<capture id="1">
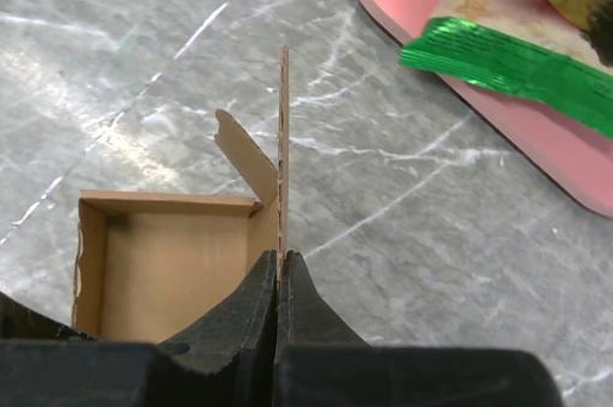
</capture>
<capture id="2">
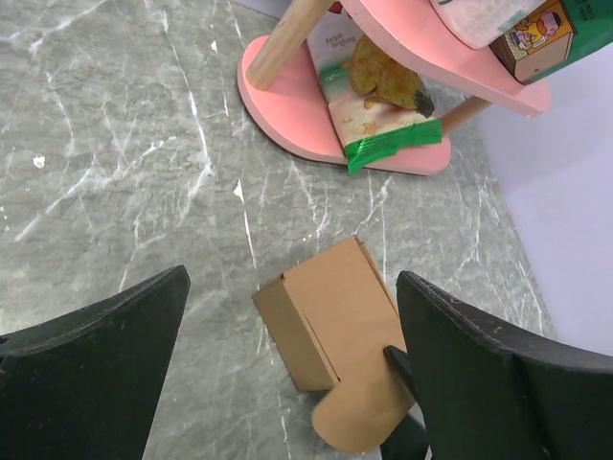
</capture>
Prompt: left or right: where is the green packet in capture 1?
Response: right

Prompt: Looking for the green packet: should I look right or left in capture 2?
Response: right

